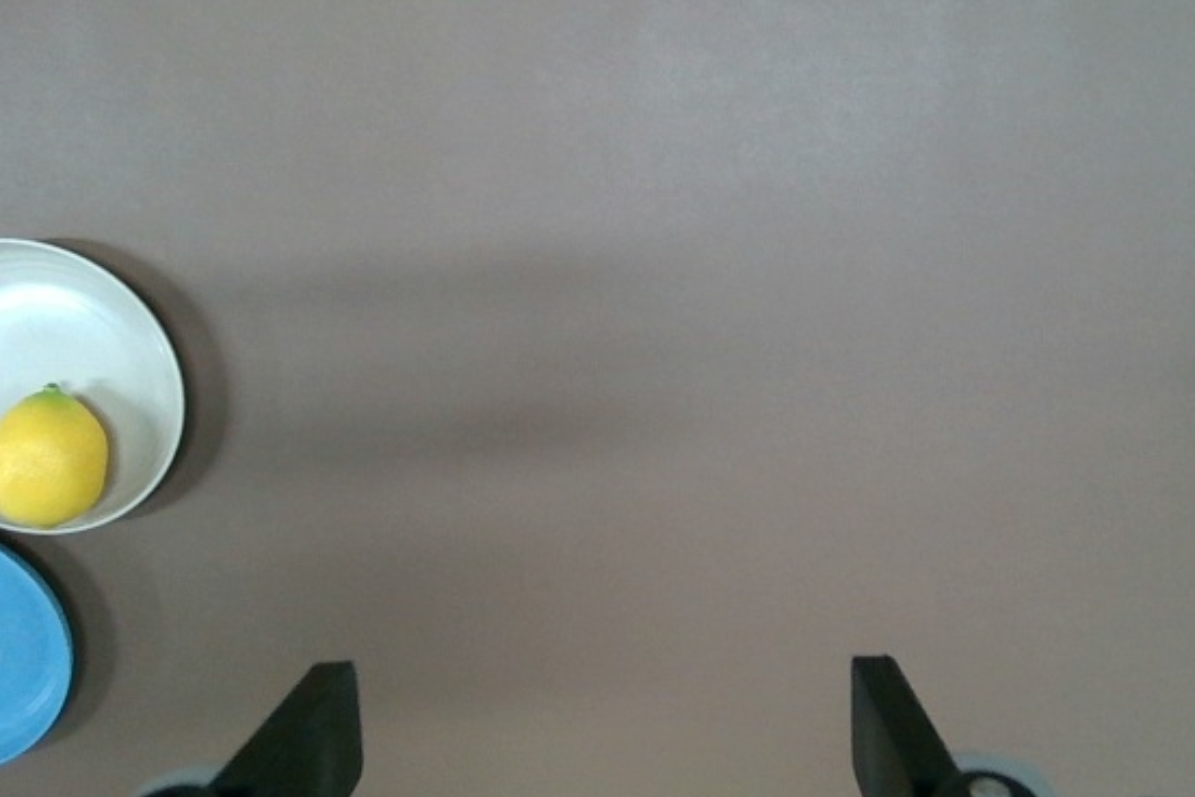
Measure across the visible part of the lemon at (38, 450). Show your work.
Physical size: about 7.5 cm
Endpoints: (11, 410), (81, 514)
Apparent size = sqrt((81 - 11)^2 + (514 - 410)^2) = 125 px
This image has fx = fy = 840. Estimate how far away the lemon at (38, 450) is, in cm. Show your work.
Depth = focal length * physical size / apparent size = 840 * 7.5 / 125 = 50.4 cm
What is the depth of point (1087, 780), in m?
0.644
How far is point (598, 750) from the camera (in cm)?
62.4
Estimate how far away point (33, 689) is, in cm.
57.8
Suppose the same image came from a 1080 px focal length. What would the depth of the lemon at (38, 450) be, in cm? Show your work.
Depth = focal length * physical size / apparent size = 1080 * 7.5 / 125 = 64.8 cm
